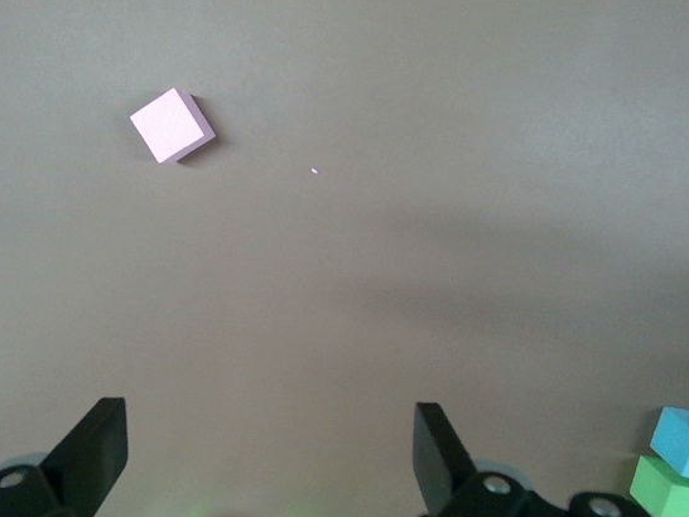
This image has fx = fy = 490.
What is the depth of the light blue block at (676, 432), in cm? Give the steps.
Real size ≈ 7.6 cm
Edges: (676, 409), (676, 472)
Size in the image = 472 − 409 = 63 px
Depth = focal length × real size / size in the image = 490 × 7.6 / 63 = 59.1 cm
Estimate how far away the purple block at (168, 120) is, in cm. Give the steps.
Real size ≈ 6.5 cm
Edges: (156, 100), (189, 152)
Size in the image = √((189 − 156)² + (152 − 100)²) = 62 px
Depth = focal length × real size / size in the image = 490 × 6.5 / 62 = 51.4 cm
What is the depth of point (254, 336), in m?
0.647
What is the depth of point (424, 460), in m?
0.140
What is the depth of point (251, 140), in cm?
59.3
